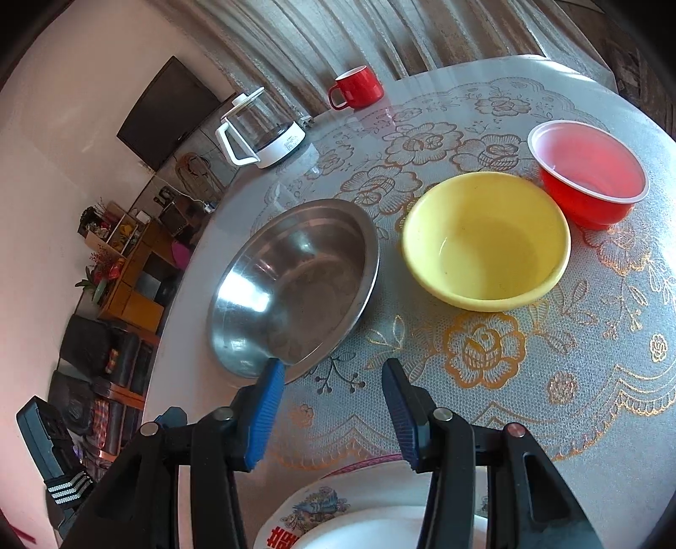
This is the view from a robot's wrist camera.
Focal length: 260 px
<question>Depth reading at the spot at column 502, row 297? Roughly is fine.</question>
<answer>About 151 mm</answer>
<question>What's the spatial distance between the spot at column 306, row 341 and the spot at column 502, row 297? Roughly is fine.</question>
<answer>About 162 mm</answer>
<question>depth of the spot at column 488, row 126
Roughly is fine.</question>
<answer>About 240 mm</answer>
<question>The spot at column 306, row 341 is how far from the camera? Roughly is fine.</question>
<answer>About 224 mm</answer>
